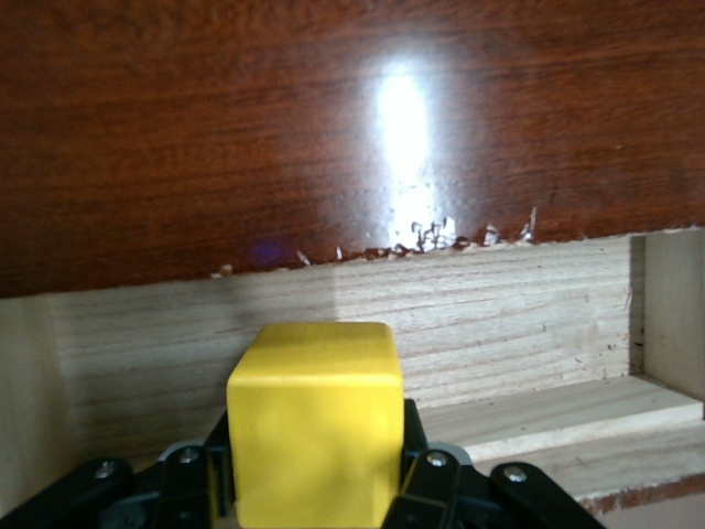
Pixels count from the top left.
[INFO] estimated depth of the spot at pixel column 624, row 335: 24.0 cm
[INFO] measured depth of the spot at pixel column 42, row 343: 18.6 cm
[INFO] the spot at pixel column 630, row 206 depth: 13.5 cm
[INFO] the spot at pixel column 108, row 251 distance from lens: 11.3 cm
